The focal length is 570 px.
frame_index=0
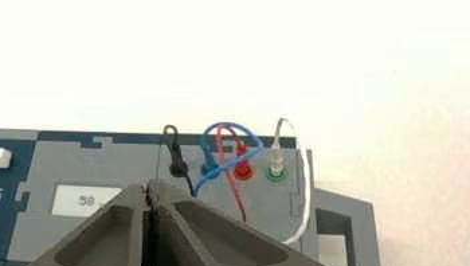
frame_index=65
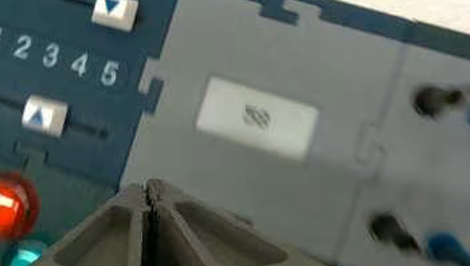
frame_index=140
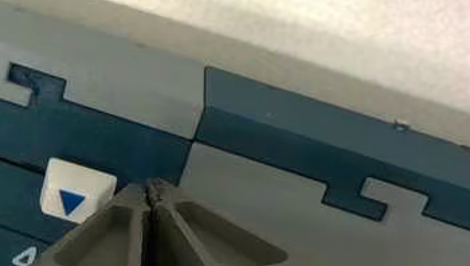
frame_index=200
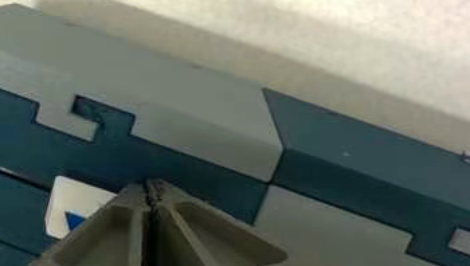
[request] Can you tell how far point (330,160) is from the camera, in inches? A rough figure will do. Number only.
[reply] 6
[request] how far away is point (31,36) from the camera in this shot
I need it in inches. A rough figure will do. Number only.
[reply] 6
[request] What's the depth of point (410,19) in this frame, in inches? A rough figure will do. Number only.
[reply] 9
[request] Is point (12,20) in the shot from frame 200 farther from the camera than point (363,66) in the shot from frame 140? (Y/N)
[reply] N.
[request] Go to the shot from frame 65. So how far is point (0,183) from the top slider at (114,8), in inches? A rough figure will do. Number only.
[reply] 4
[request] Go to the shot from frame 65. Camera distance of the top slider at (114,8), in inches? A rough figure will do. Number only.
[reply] 9
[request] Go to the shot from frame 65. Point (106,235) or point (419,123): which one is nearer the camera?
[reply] point (106,235)
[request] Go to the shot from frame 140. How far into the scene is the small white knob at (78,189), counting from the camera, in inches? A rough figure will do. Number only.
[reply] 6
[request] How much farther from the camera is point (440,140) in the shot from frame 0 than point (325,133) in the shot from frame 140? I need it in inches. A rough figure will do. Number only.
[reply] 14
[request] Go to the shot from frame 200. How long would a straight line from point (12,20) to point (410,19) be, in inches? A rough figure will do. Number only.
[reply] 6
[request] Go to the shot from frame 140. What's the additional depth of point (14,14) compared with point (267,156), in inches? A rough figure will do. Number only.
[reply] 1
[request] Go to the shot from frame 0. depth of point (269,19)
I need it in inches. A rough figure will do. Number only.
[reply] 24
